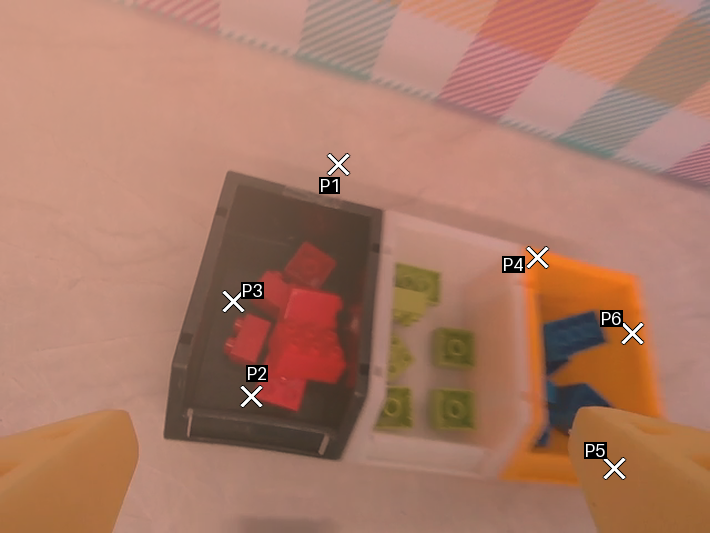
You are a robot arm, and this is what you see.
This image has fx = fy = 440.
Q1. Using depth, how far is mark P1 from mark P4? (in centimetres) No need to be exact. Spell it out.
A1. twenty-one centimetres

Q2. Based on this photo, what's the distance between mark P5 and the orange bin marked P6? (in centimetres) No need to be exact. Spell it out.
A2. thirty-five centimetres

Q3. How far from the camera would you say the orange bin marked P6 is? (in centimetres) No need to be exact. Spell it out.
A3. thirty-seven centimetres

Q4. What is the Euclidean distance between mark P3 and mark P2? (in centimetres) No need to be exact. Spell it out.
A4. eight centimetres

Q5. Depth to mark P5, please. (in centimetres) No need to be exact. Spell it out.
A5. eight centimetres

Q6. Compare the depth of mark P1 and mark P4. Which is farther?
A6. mark P1

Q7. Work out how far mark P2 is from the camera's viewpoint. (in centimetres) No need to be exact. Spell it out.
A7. thirty-three centimetres

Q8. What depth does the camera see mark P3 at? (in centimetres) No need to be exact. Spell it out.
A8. thirty-five centimetres

